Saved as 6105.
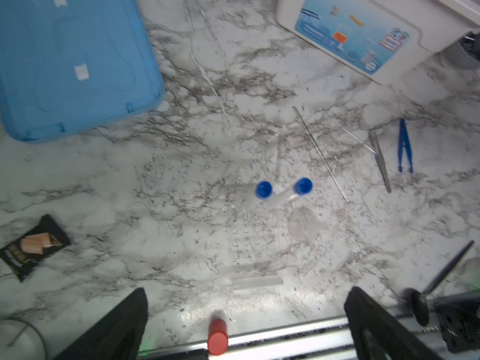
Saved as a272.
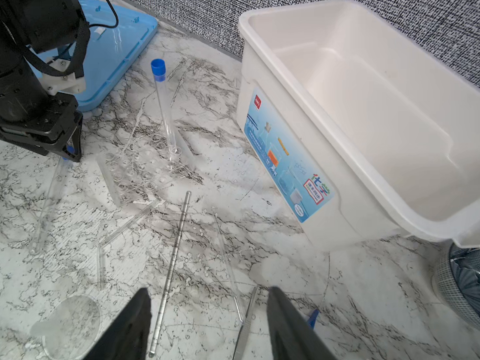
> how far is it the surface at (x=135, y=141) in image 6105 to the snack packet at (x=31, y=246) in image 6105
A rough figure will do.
19 centimeters.
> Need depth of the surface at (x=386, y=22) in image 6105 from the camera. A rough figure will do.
32 centimeters.
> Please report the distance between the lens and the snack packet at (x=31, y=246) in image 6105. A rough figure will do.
28 centimeters.
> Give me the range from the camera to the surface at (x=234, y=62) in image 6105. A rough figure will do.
40 centimeters.
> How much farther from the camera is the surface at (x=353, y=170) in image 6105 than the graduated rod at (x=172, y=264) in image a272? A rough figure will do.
9 centimeters.
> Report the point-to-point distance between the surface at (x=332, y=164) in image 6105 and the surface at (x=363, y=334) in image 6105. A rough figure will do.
34 centimeters.
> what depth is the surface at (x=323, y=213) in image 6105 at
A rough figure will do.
36 centimeters.
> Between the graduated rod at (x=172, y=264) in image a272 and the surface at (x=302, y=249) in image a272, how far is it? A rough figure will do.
19 centimeters.
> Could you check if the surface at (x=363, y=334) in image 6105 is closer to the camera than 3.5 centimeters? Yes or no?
No.
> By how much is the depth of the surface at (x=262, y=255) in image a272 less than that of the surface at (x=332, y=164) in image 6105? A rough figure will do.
5 centimeters.
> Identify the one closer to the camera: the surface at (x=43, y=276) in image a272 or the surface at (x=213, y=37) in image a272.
The surface at (x=43, y=276) in image a272.
